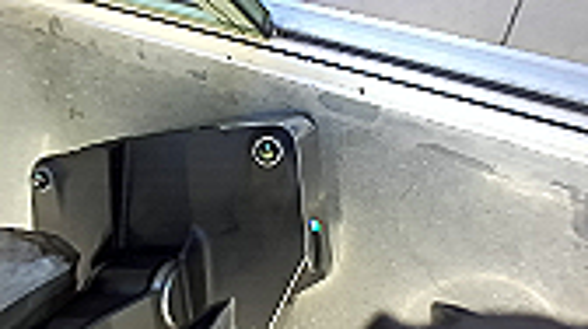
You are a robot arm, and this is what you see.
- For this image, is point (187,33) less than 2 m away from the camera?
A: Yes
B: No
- A
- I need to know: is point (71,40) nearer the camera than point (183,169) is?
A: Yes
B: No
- B
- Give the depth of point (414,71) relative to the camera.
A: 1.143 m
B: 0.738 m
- B
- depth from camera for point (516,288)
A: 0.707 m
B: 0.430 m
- A
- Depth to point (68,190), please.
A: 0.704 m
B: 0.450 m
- A
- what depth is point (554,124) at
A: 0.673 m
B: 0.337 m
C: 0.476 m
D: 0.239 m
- A
